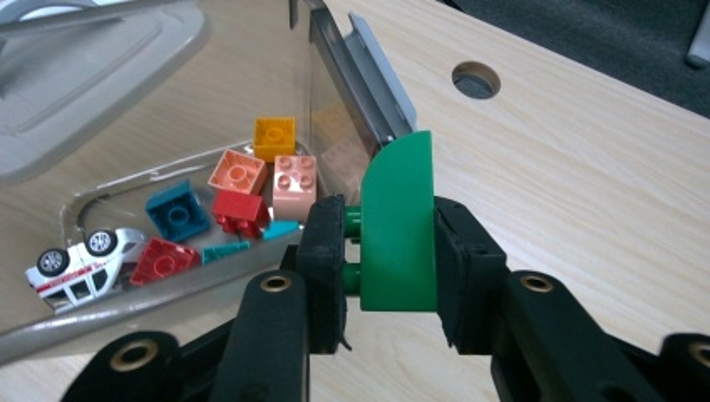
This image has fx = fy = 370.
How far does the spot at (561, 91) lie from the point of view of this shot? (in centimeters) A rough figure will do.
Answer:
36 centimeters
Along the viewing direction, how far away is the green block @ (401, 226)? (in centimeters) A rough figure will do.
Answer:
9 centimeters
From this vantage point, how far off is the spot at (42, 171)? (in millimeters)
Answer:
288 millimeters
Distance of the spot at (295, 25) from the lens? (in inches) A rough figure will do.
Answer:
9 inches
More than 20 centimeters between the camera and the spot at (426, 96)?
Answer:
yes
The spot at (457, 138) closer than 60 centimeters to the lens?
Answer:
yes
